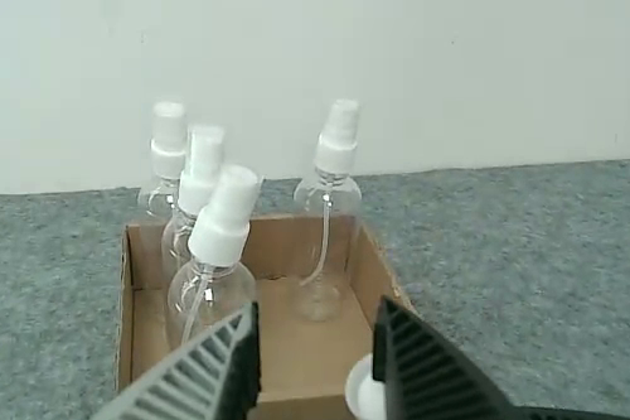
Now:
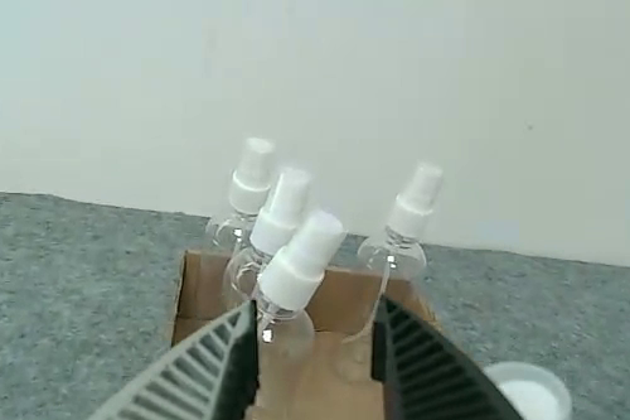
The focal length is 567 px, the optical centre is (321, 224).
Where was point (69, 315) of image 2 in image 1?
[25, 309]
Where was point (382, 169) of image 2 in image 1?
[316, 109]
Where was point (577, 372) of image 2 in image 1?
[529, 272]
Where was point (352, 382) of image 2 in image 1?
[315, 321]
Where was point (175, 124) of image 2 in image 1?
[96, 98]
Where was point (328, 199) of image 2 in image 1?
[268, 148]
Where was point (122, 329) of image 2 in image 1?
[81, 312]
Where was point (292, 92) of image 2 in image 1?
[209, 45]
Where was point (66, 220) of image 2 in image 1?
[4, 215]
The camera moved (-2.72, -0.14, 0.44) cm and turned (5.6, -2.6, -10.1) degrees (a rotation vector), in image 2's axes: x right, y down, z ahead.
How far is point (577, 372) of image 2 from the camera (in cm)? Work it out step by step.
Match in image 1: (529, 272)
Lens distortion: small
Without the rotation = (529, 272) rotated by (-5.6, 2.6, 10.1) degrees = (545, 369)
Parallax in x = 545 - 577 = -32 px
Pixels from centre = 545 - 321 = 224 px
Depth = (focal length * move right - pixels from centre * move ahead) / parallax = (567 * (-2.72) - 224 * 0.44) / (-32) = (-1542.24 - 98.56) / (-32) = -1640.8 / (-32) = 51.3 cm
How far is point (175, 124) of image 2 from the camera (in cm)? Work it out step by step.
Match in image 1: (96, 98)
Lens distortion: small
Without the rotation = (96, 98) rotated by (-5.6, 2.6, 10.1) degrees = (149, 123)
Parallax in x = 149 - 175 = -26 px
Pixels from centre = 149 - 321 = -172 px
Depth = (focal length * move right - pixels from centre * move ahead) / parallax = (567 * (-2.72) - (-172) * 0.44) / (-26) = (-1542.24 - (-75.68)) / (-26) = -1466.56 / (-26) = 56.4 cm
